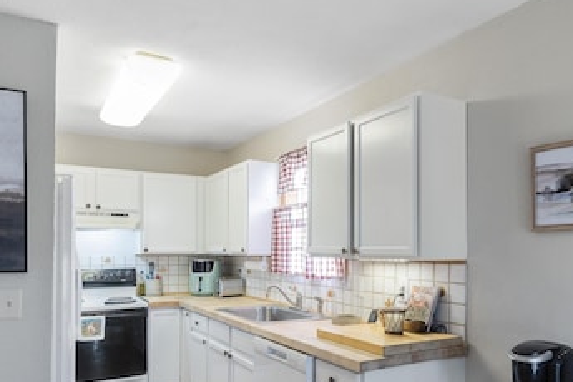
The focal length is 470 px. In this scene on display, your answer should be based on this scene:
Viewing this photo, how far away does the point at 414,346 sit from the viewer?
1959mm

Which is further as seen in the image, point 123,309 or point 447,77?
point 123,309

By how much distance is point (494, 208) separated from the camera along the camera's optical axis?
2046mm

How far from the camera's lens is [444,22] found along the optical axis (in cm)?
223

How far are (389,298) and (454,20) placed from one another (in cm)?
149

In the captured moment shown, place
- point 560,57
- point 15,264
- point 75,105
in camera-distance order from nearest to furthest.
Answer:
1. point 560,57
2. point 15,264
3. point 75,105

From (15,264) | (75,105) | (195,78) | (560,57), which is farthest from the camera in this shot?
(75,105)

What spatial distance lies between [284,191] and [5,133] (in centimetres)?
199

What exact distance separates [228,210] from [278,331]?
1.87 m

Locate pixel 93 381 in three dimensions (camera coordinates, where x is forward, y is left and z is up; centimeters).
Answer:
(371, 151, -152)

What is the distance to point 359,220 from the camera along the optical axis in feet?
8.04

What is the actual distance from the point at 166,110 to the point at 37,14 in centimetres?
145

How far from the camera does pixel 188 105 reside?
3631 millimetres

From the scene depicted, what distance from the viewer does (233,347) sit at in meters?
3.02

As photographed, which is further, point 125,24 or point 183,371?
point 183,371

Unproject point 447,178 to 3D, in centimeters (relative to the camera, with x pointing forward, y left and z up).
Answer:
(216, -76, 5)

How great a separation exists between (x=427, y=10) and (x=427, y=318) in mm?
1428

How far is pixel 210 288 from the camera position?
454cm

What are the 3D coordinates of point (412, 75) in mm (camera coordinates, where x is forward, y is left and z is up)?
(2634, -708, 623)

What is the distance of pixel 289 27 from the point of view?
2375 millimetres

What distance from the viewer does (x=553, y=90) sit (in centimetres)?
186

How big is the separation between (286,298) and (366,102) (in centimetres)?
168

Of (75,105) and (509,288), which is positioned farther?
(75,105)
